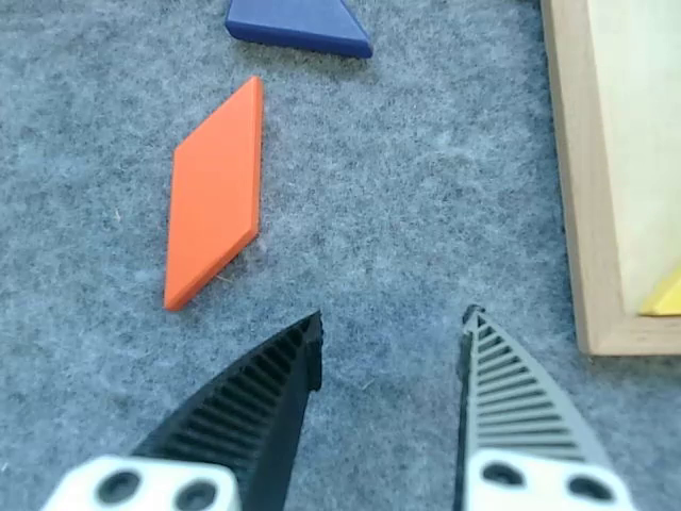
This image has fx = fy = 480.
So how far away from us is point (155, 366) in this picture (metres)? 0.142 metres.
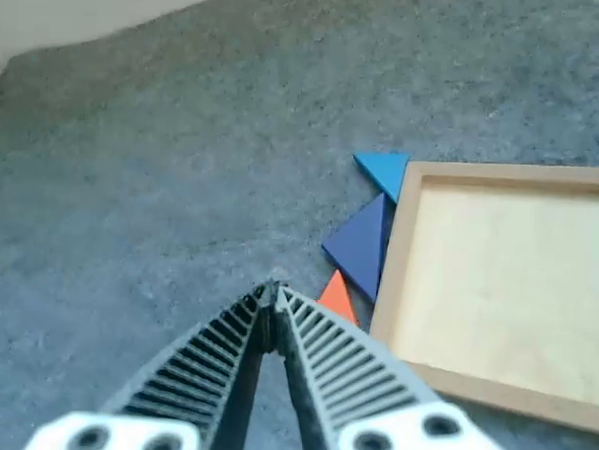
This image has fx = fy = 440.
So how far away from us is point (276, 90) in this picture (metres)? 0.350 metres.
